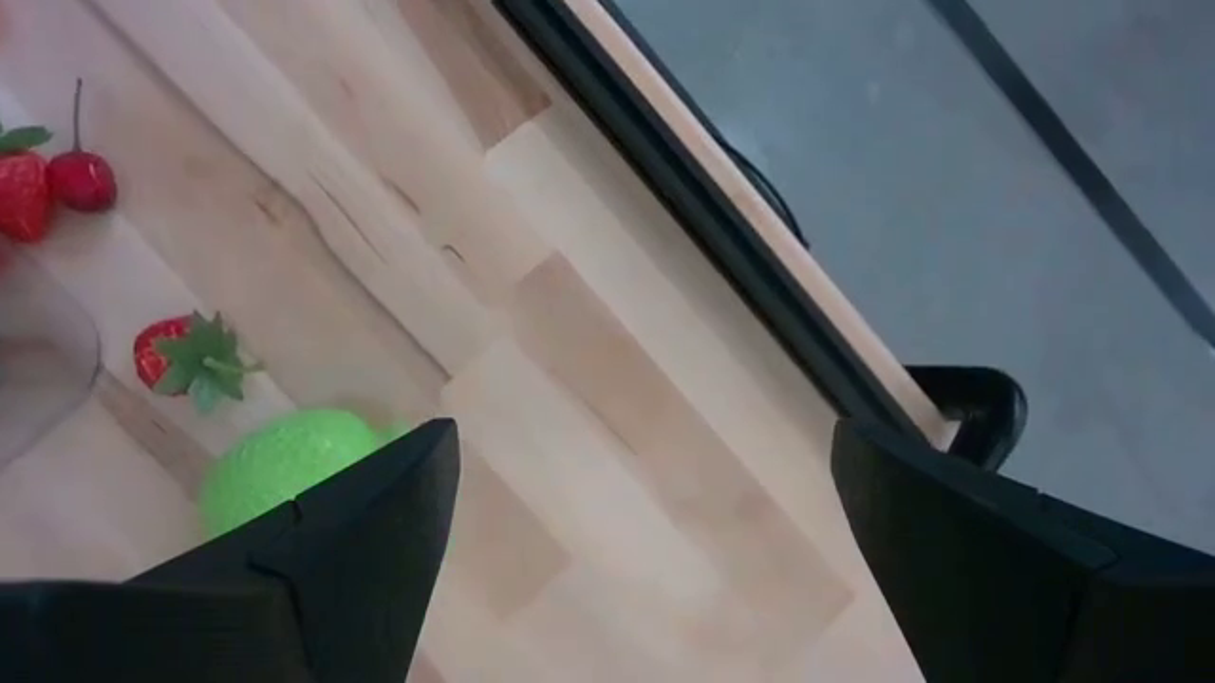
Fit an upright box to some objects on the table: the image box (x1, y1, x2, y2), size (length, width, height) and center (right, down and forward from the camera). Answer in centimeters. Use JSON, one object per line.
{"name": "red strawberry", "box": [133, 313, 260, 414], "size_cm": [3.5, 3.1, 3.2], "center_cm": [-16.1, 0.8, 24.1]}
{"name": "red strawberry", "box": [47, 80, 118, 212], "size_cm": [4.8, 1.9, 1.6], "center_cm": [-20.8, -7.6, 24.5]}

